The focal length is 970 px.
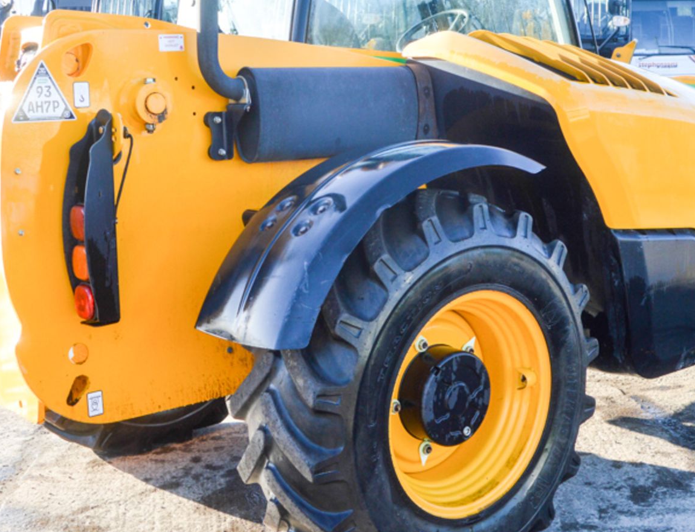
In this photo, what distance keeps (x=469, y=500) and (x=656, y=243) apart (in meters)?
1.08

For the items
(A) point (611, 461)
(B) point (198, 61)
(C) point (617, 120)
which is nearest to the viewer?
(B) point (198, 61)

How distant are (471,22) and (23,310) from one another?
1942 mm

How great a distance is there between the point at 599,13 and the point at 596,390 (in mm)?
1806

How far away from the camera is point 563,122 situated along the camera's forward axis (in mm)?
3009

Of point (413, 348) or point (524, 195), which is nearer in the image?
point (413, 348)

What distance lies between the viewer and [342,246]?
97.0 inches

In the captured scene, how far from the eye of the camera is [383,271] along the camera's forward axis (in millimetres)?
2538

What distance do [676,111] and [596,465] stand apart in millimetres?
1398

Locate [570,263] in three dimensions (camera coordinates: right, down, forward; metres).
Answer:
(0.79, -0.01, 3.40)

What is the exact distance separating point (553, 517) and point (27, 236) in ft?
6.17

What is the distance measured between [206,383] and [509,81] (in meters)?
1.34

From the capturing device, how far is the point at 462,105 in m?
3.20

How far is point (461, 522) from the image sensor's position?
2.78 metres

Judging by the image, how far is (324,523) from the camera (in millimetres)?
2521

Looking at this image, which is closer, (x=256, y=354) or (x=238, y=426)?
(x=256, y=354)

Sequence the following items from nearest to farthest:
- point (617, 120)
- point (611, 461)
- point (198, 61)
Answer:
point (198, 61)
point (617, 120)
point (611, 461)

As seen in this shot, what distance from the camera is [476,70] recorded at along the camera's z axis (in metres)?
3.11

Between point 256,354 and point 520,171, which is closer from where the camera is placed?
point 256,354

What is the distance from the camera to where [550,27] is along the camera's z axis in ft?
13.1

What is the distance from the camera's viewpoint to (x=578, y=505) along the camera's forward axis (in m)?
3.41

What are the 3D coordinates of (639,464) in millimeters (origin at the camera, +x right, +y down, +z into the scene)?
(1140, 773, 3744)

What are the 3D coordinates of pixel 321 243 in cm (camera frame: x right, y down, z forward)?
(-7, -6, 246)
